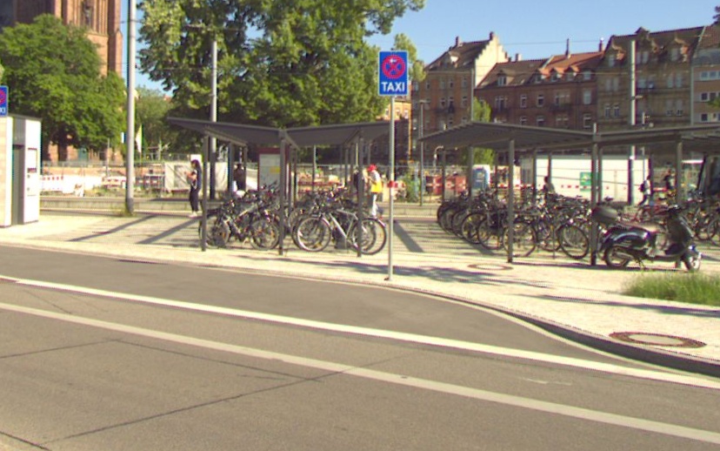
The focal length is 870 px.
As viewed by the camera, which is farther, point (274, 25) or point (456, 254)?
point (274, 25)

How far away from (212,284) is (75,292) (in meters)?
1.91

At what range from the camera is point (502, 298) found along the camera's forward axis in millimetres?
11336

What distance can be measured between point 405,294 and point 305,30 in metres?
48.7

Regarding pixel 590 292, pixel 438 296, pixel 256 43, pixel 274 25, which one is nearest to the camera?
pixel 438 296

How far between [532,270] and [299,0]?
4916 cm

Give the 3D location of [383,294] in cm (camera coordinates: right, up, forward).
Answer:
(27, -84, 1133)

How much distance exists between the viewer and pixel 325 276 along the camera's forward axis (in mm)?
12974

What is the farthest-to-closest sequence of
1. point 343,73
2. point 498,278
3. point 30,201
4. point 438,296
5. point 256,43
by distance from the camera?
1. point 256,43
2. point 343,73
3. point 30,201
4. point 498,278
5. point 438,296

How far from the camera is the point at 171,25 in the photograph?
57.5m

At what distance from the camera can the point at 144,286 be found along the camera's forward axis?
11.7 meters

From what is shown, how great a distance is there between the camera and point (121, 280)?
481 inches

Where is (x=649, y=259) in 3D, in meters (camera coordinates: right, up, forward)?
(4.99, -0.54, 16.41)

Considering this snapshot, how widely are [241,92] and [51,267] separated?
4609 cm

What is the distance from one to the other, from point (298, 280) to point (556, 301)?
11.4ft

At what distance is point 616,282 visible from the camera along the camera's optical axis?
14915mm

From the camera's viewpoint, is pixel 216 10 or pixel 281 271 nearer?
pixel 281 271

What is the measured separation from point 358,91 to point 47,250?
143 ft

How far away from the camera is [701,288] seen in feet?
40.5

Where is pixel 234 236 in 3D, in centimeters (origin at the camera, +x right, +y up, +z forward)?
(-255, -22, 1734)

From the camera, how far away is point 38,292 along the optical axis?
11.0m

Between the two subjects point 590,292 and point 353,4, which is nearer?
point 590,292

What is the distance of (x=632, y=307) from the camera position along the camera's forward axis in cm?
1108
